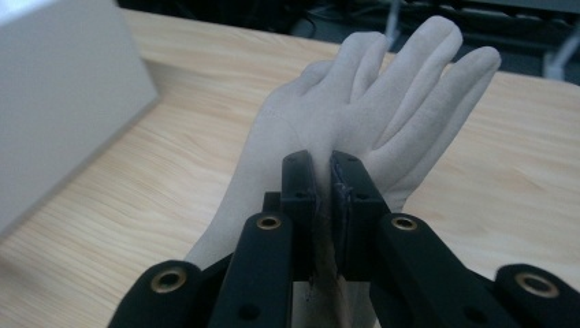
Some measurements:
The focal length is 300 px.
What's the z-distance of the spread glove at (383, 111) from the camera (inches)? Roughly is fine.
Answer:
approximately 5 in
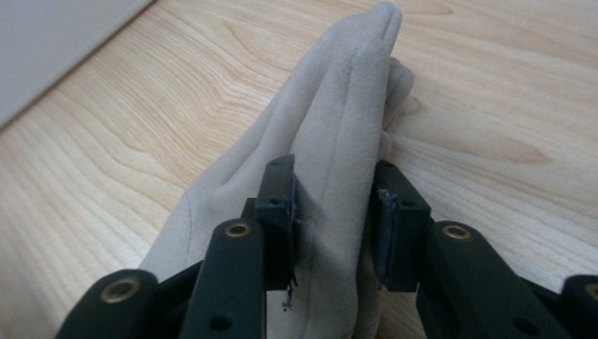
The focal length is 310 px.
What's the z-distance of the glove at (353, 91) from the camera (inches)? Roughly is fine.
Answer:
approximately 3 in
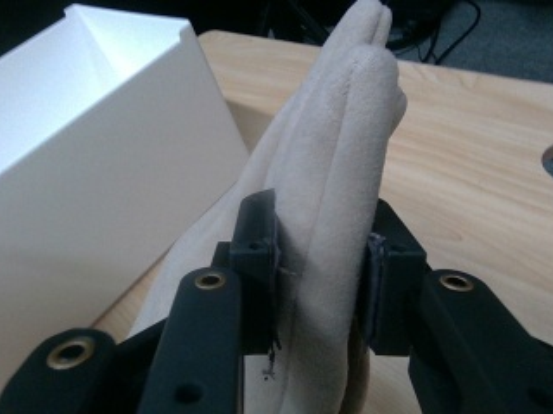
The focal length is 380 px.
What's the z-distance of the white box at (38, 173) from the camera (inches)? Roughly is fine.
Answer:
approximately 9 in
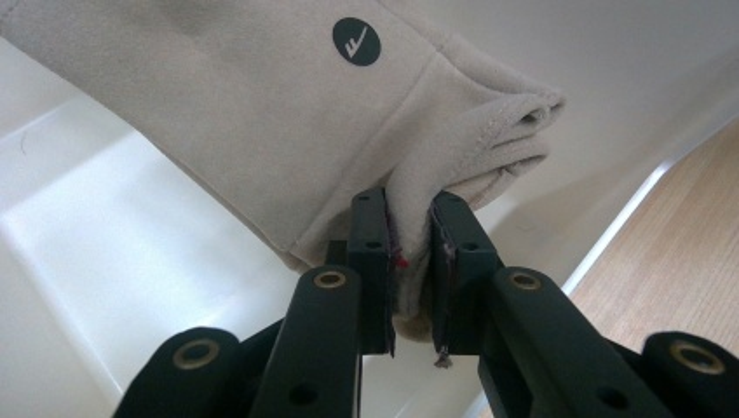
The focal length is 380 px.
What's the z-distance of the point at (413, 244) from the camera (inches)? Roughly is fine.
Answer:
approximately 4 in
